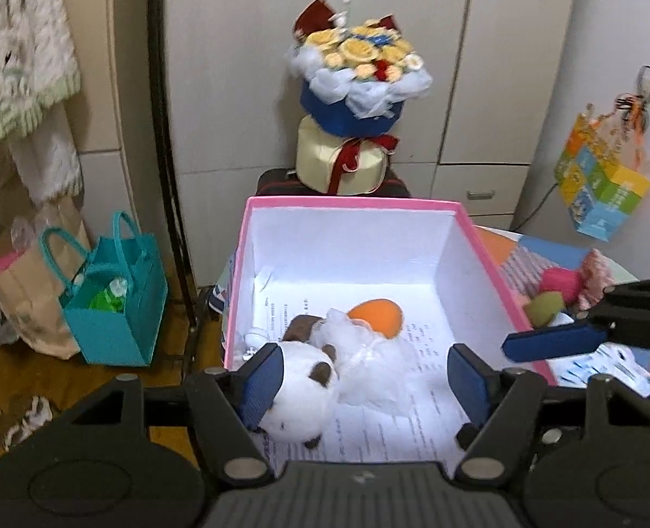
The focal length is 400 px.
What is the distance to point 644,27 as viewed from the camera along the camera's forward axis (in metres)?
0.604

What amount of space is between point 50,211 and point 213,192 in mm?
447

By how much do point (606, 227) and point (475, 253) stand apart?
66.2cm

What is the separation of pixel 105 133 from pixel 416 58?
0.809m

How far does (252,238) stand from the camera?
376mm

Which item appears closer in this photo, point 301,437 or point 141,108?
point 301,437

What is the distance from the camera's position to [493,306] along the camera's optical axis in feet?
0.999

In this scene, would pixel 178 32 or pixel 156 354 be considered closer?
pixel 178 32

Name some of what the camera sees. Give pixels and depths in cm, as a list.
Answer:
- dark case (276,182): 88.9 cm
- green bottle (109,295): 88.8 cm

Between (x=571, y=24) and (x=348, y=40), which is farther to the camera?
(x=571, y=24)

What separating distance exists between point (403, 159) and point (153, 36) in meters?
0.711

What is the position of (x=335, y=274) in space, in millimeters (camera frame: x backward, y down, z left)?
(-422, 11, -11)

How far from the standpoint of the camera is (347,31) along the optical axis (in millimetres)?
642

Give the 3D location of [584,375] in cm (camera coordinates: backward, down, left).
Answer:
(-31.0, 10.7, -23.9)

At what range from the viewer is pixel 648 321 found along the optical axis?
0.453 feet

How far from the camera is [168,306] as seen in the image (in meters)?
1.191

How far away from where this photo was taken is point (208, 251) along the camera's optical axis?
111.2 centimetres

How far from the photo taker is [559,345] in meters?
0.179
